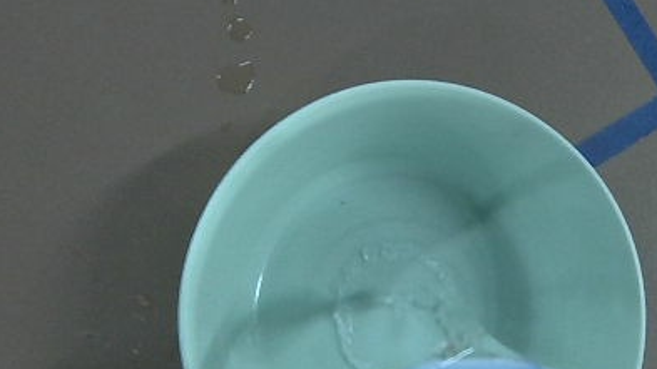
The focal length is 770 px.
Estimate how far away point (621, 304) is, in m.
0.210
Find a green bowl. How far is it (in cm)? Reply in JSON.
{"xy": [408, 224], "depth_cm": 23.6}
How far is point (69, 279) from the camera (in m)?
0.222
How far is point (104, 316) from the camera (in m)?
0.222
